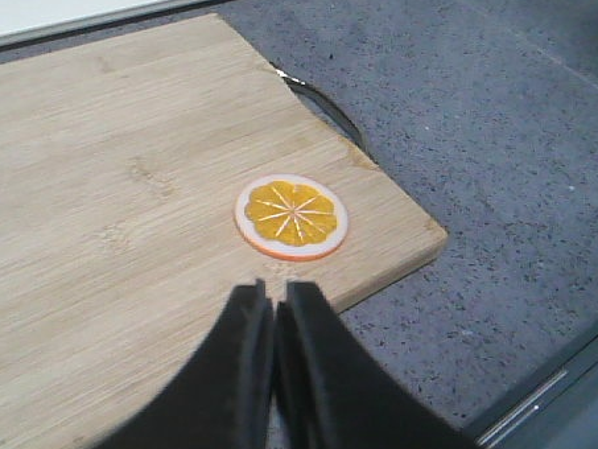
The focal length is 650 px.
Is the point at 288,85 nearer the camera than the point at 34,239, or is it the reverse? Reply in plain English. Closer: the point at 34,239
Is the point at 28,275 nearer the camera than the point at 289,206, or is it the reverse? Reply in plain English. Closer: the point at 28,275
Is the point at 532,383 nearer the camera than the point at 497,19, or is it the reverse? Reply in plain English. Closer: the point at 532,383
